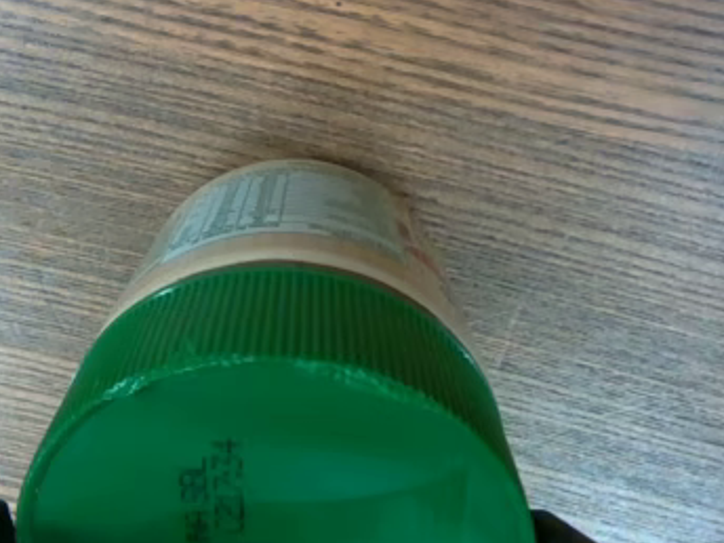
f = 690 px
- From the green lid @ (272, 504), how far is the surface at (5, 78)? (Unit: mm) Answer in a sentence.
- The segment joining the green lid @ (272, 504) and the surface at (5, 78) has a length of 111 millimetres.
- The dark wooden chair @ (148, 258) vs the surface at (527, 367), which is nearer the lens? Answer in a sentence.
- I can't spot any dark wooden chair.
